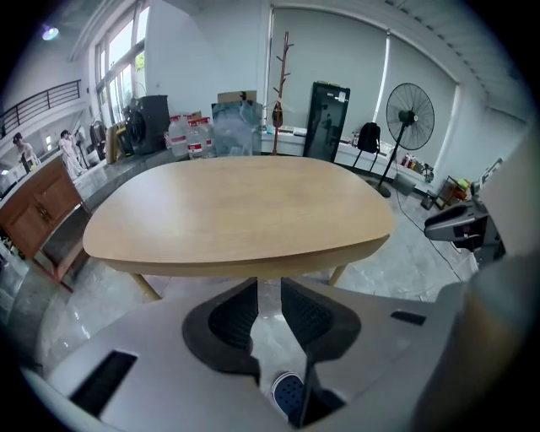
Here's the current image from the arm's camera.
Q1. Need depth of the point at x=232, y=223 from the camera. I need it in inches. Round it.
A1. 9

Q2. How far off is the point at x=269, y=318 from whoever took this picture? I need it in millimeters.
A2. 459

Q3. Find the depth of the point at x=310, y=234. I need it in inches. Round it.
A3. 9

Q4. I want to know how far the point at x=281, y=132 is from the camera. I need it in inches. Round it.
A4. 74

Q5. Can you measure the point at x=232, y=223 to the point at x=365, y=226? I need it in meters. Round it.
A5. 0.28

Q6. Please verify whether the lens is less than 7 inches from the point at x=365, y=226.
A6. no

